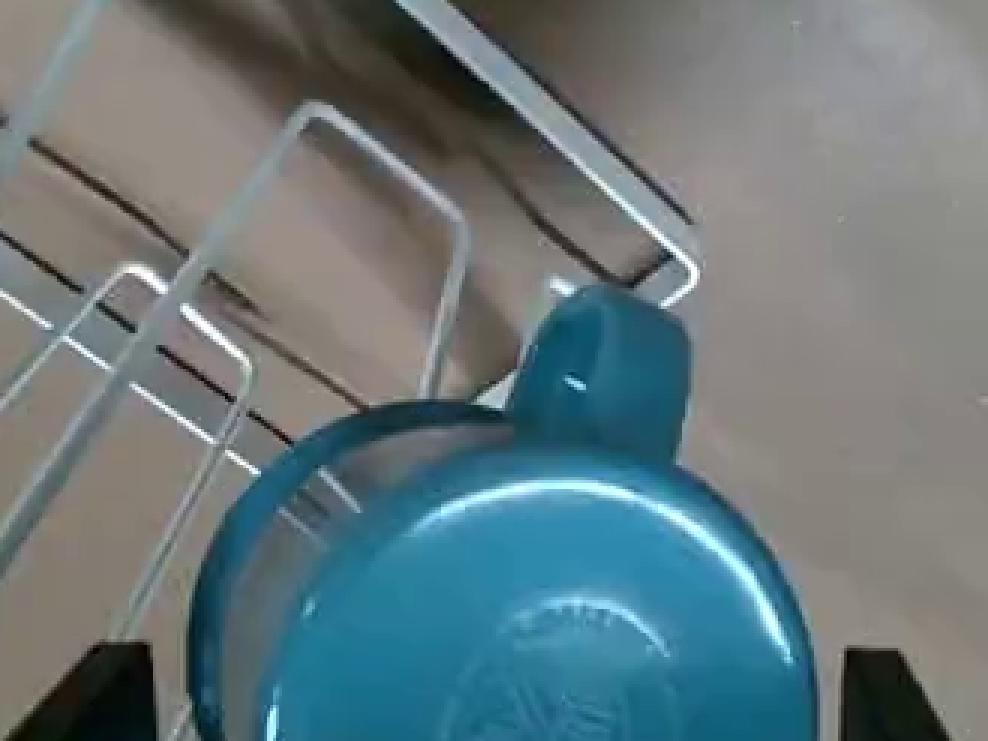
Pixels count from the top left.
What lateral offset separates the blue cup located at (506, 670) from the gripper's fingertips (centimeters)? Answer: 0.2 cm right
